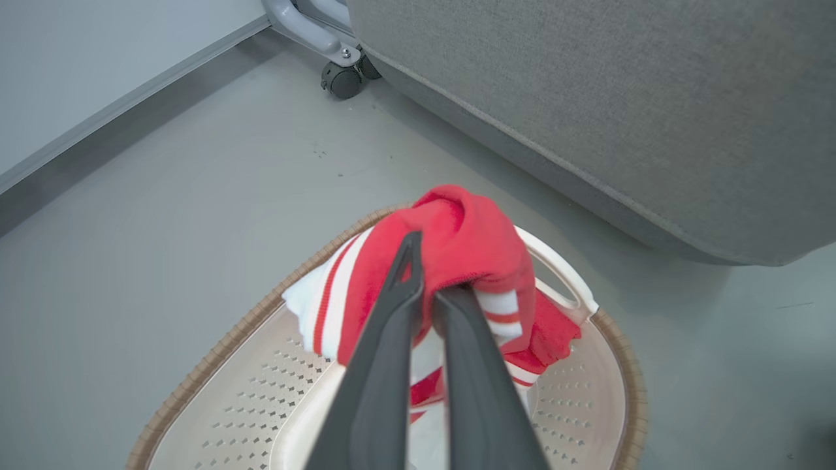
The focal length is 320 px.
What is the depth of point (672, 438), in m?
0.299
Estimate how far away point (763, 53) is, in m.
0.168
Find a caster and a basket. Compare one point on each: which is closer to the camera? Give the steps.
Caster: pixel (341, 77), depth ~ 50.7 cm
Basket: pixel (236, 420), depth ~ 23.6 cm
Comparison: 23.6 < 50.7
Answer: basket
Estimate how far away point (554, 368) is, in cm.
27.2
